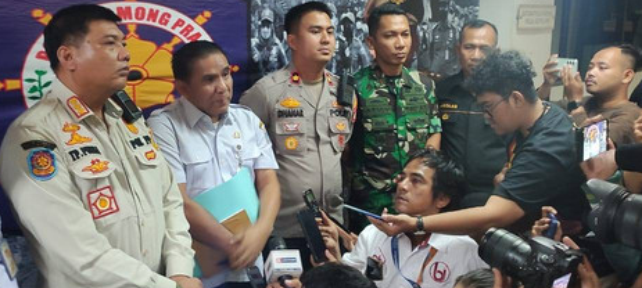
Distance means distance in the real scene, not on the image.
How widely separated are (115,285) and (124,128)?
1.78ft

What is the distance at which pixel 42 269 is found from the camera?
1.77 meters

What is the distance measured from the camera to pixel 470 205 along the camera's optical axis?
8.34 feet

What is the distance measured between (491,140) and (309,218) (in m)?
1.09

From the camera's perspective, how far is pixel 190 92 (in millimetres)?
2336

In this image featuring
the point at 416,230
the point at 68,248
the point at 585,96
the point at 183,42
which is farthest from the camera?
the point at 585,96

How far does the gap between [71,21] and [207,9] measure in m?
1.01

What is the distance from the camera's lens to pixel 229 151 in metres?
2.37

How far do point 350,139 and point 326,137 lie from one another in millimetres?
224

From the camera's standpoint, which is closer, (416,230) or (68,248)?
(68,248)

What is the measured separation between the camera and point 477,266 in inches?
88.8

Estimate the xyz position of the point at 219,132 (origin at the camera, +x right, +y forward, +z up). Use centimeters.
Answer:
(-41, 237, 5)

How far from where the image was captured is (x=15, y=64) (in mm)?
2327

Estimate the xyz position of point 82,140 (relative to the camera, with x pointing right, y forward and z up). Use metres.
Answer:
(-0.73, 1.75, 0.01)

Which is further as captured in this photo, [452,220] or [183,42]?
[183,42]

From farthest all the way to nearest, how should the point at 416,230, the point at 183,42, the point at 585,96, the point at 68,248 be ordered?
the point at 585,96 → the point at 183,42 → the point at 416,230 → the point at 68,248

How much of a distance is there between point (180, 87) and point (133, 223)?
28.9 inches

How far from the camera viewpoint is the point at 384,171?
2908mm

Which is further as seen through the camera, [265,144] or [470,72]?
[470,72]

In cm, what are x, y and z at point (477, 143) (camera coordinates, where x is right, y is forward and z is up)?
(78, 295, 0)

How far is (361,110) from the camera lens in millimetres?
2899

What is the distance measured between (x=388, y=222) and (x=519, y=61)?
0.98 metres

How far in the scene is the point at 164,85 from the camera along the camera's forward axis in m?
2.70
